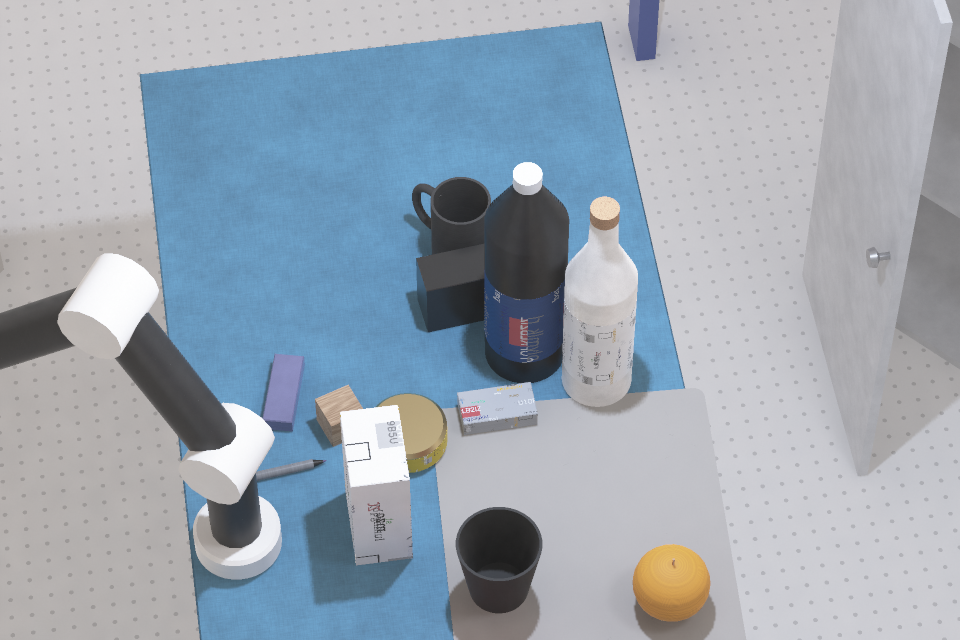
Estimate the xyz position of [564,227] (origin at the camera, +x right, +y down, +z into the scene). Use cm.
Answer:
(8.7, -9.5, 306.9)

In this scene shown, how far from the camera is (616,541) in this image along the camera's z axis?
10.254ft

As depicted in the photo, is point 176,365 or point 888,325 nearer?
point 176,365

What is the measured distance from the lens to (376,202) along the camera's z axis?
339.2 cm

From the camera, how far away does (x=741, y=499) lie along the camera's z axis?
418.1 centimetres

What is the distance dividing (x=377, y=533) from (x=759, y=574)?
1.16m

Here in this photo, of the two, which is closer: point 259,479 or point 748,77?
point 259,479

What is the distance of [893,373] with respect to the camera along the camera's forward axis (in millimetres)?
4305

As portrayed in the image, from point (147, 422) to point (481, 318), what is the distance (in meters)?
1.09

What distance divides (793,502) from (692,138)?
2.187 feet

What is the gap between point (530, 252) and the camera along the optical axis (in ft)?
10.02

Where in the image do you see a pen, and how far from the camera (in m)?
(288,469), 3.171 m

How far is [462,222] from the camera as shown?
3245mm

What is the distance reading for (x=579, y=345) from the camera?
123.74 inches

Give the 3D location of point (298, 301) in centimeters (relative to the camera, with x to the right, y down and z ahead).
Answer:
(-20.1, -2.1, 331.1)

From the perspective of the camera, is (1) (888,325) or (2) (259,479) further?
(1) (888,325)

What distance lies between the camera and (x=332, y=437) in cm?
318.3

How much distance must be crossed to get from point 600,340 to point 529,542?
0.755 feet
